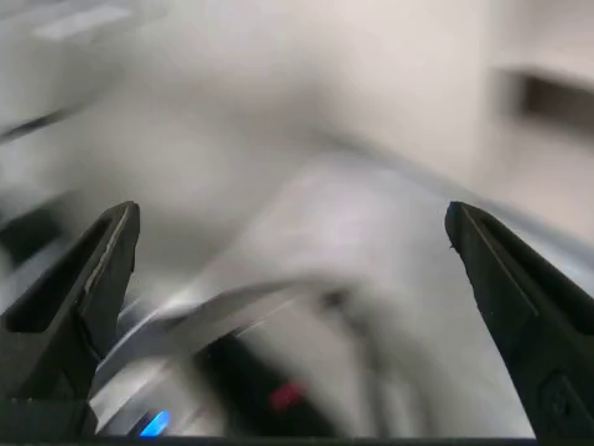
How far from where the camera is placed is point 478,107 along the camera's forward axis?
524mm

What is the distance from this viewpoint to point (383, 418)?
2.018ft

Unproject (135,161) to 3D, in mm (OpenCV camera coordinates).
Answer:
(-330, -125, 812)

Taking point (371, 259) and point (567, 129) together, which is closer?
point (567, 129)

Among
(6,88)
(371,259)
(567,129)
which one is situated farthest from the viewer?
(371,259)

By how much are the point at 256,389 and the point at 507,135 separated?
517mm

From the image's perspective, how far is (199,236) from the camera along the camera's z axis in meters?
1.00

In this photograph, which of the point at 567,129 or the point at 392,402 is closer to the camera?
the point at 567,129

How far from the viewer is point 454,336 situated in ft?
2.38

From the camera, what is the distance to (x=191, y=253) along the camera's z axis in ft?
3.34

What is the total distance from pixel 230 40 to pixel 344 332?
53.4cm

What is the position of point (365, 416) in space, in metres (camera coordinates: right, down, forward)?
(0.102, 0.291, 0.618)

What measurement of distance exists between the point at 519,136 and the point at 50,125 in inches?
28.20

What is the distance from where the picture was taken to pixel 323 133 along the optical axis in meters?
0.92

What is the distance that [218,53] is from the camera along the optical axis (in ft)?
2.30

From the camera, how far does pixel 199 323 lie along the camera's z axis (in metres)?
0.73

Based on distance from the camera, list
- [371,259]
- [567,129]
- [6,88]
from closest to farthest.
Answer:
[567,129]
[6,88]
[371,259]

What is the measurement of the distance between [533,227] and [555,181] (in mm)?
105

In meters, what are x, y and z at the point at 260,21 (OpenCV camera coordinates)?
(-0.063, -0.346, 0.697)

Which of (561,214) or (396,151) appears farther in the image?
(396,151)

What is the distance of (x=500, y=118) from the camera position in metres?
0.51

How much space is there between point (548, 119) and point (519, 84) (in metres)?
0.05

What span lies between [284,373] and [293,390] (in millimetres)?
32
